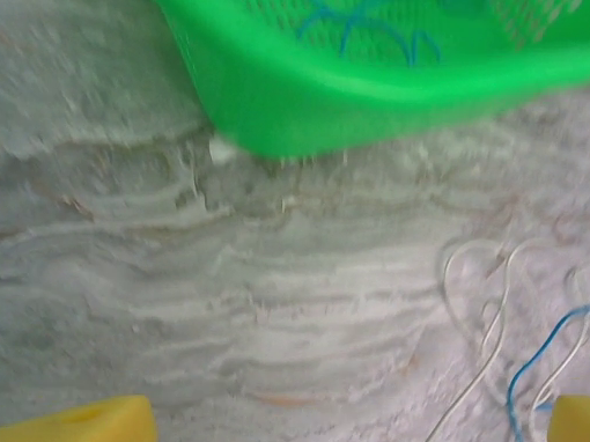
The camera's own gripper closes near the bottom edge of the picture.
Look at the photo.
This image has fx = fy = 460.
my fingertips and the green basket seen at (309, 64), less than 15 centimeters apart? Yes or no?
Yes.
